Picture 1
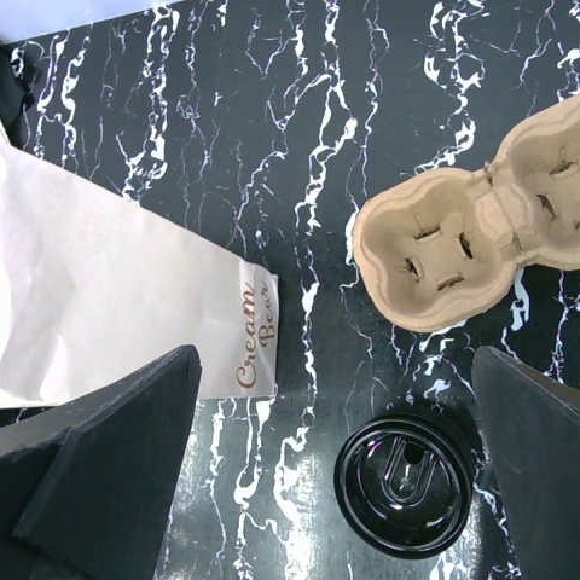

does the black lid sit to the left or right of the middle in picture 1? Right.
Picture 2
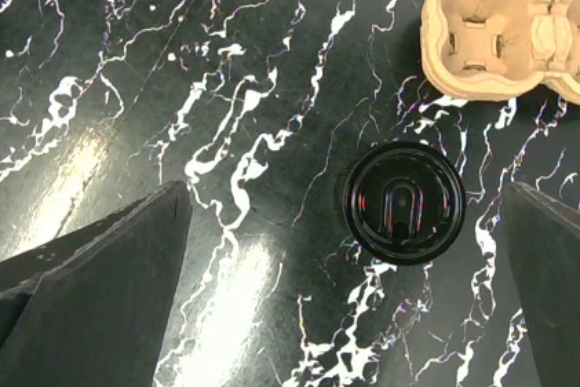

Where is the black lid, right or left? Right.
